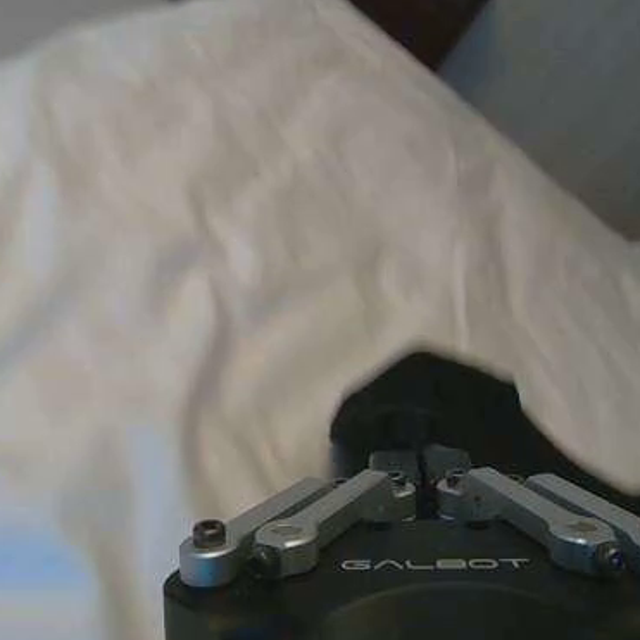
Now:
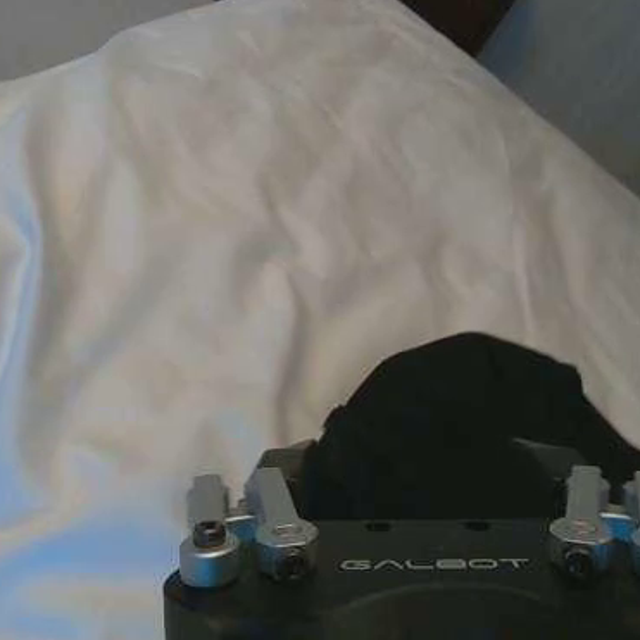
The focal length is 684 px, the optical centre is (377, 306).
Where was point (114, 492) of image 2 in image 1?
[0, 505]
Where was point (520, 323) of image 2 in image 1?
[454, 334]
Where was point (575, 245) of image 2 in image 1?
[519, 259]
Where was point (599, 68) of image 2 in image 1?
[559, 84]
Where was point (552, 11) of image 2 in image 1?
[514, 27]
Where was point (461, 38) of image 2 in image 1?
[420, 51]
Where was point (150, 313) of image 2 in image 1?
[60, 320]
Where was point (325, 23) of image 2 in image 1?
[277, 31]
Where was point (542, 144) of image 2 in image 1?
[494, 157]
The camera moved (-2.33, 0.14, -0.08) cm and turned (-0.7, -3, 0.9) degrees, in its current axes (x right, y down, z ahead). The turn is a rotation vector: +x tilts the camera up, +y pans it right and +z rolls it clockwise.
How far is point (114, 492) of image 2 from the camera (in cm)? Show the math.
Match in image 1: (0, 505)
Lens distortion: small
Corrected for the turn = (0, 505) rotated by (0.7, 3, -0.9) degrees = (50, 496)
Shift in x = 50 - 114 = -64 px
Pixels from centre = 50 - 377 = -327 px
Depth = (focal length * move right - pixels from centre * move ahead) / shift = (684 * (-2.33) - (-327) * (-0.08)) / (-64) = (-1593.72 - 26.16) / (-64) = -1619.88 / (-64) = 25.3 cm
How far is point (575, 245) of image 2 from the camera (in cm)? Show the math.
Match in image 1: (519, 259)
Lens distortion: small
Corrected for the turn = (519, 259) rotated by (0.7, 3, -0.9) degrees = (556, 247)
Shift in x = 556 - 575 = -19 px
Pixels from centre = 556 - 377 = 179 px
Depth = (focal length * move right - pixels from centre * move ahead) / shift = (684 * (-2.33) - 179 * (-0.08)) / (-19) = (-1593.72 - (-14.32)) / (-19) = -1579.4 / (-19) = 83.1 cm
